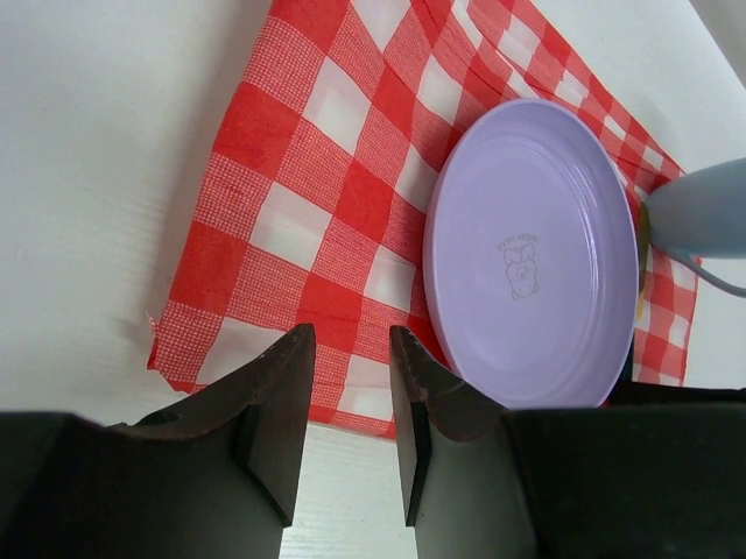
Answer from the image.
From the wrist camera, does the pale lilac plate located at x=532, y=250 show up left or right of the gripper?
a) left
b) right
b)
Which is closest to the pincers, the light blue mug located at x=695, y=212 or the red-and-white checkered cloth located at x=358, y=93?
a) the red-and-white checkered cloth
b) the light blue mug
a)
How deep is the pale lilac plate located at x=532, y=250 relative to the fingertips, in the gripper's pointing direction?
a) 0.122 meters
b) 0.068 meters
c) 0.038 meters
a)
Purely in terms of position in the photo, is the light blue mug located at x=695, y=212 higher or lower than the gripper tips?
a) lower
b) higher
b)
